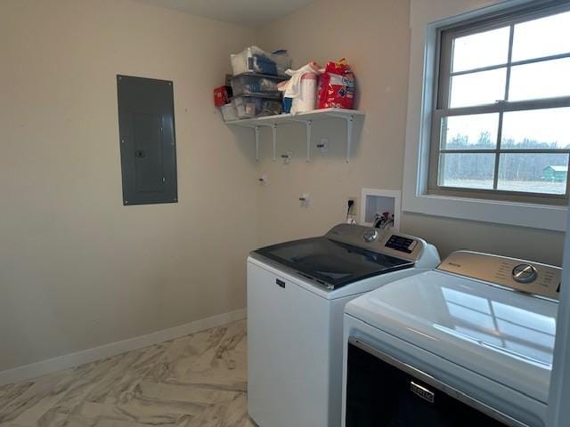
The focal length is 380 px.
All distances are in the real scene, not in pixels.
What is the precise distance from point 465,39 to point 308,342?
5.02ft

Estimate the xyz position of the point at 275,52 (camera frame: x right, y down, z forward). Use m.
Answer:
(-0.06, -1.12, 2.65)

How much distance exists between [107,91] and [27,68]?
426 millimetres

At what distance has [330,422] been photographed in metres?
1.46

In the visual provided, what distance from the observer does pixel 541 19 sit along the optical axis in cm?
153

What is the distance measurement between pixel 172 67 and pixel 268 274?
5.68 ft

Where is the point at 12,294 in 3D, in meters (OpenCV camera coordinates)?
(-1.64, 0.48, 2.29)

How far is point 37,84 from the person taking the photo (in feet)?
7.30

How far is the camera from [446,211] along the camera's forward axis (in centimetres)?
178

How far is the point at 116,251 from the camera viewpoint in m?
2.60

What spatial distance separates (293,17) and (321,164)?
1.04m

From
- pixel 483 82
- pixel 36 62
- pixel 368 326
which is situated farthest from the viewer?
pixel 36 62

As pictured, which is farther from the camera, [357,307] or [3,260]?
[3,260]

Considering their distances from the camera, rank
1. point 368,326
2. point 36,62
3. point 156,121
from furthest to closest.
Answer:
point 156,121
point 36,62
point 368,326

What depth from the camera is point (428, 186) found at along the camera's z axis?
6.36ft

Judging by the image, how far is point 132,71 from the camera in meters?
2.50

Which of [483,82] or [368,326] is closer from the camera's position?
[368,326]

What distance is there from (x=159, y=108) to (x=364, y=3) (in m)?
1.47

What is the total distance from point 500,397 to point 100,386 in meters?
2.25

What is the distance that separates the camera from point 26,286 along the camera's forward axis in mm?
2330

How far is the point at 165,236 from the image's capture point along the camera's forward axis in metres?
2.78

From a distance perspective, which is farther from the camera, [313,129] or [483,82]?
[313,129]

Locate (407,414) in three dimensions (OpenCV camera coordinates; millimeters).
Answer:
(355, 585, 1110)
